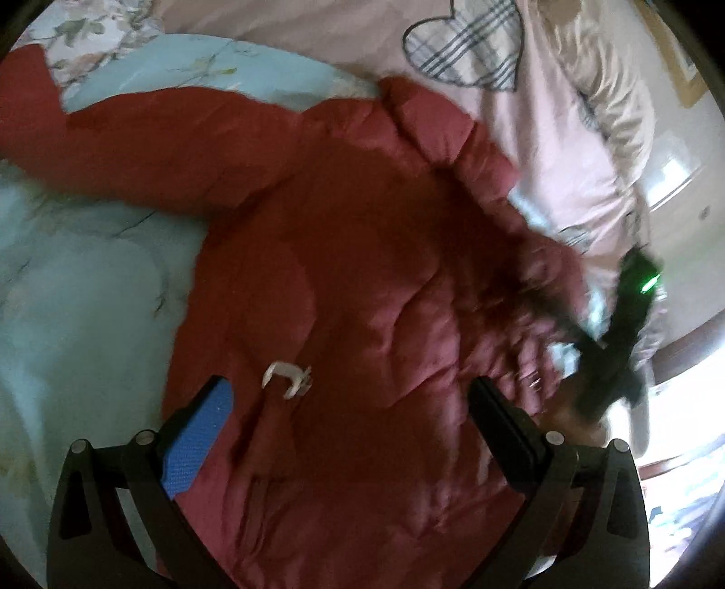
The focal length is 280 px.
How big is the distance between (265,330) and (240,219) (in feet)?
0.280

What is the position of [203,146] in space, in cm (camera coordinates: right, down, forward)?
(-10.3, -10.7, 15.8)

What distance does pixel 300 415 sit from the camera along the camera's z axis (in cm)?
15.1

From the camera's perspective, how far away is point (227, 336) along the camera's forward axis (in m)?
0.146

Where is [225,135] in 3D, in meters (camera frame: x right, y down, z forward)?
(-0.090, -0.118, 0.165)

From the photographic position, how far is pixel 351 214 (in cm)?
22.0

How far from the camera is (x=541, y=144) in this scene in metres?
0.358

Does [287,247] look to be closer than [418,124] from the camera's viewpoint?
Yes

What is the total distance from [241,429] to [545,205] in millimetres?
662

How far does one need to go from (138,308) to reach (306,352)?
0.120 meters

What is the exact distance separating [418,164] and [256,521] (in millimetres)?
364

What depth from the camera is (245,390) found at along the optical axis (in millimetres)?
138

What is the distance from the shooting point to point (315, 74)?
0.929 ft

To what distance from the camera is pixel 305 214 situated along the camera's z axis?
0.201 m

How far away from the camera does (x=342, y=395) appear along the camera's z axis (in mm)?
168

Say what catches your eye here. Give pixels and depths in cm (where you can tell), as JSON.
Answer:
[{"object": "small white clasp", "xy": [287, 376], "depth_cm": 15.7}, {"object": "pale blue floral quilt", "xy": [90, 272]}, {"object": "green light", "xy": [649, 284]}]

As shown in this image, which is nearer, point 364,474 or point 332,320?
point 364,474

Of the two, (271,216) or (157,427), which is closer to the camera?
(157,427)
